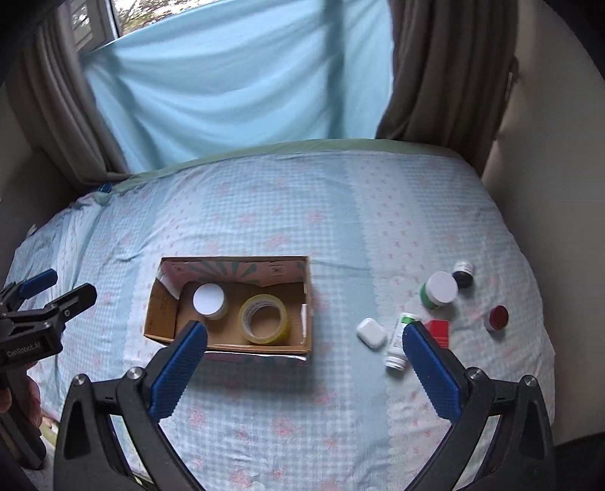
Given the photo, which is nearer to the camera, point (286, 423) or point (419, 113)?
point (286, 423)

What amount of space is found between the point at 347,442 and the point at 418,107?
0.931 metres

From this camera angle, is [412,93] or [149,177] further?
[149,177]

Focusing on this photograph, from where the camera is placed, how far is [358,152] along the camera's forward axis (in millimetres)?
673

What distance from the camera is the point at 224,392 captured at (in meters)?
0.374

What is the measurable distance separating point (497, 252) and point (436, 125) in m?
0.527

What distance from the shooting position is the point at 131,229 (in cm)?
61.2

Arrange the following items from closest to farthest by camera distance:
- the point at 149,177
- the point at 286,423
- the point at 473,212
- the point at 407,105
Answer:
the point at 286,423, the point at 473,212, the point at 407,105, the point at 149,177

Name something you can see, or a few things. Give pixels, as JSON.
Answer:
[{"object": "light-blue-draped window", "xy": [242, 76]}]

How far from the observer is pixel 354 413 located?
341 mm

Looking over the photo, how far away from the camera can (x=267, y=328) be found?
0.437 meters

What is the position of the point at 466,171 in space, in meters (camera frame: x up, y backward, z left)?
(0.305, -0.623, -0.573)

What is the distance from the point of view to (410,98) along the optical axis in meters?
0.578

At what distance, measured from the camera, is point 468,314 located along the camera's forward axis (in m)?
0.403

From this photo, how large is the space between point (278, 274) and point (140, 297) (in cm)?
38.2

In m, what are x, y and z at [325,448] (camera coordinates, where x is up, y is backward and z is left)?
(-0.338, -0.307, -0.040)

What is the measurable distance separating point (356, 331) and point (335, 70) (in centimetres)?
89.2

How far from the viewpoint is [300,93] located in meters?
0.755
